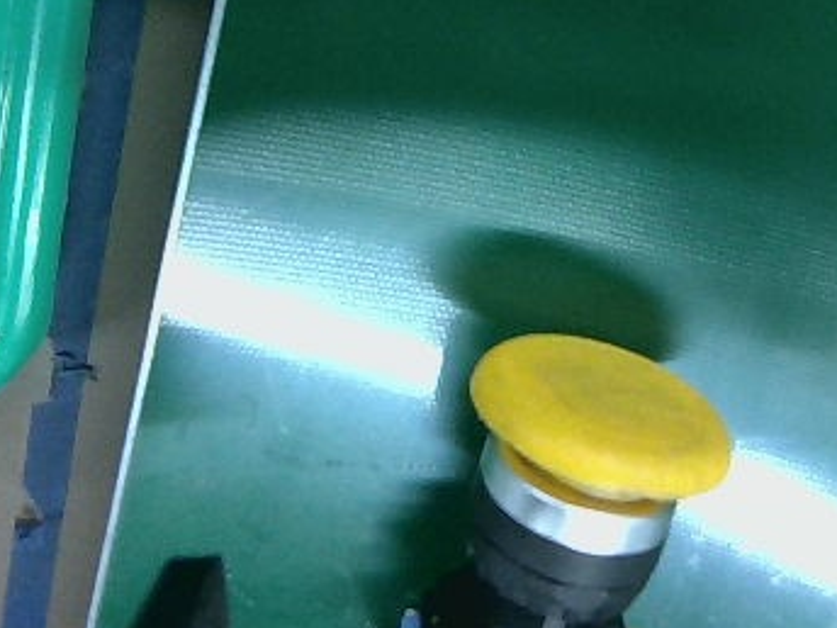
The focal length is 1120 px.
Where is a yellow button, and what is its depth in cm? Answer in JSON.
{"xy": [585, 410], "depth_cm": 16.2}
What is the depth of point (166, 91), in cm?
23.1
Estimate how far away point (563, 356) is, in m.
0.170
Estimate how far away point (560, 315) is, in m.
0.173
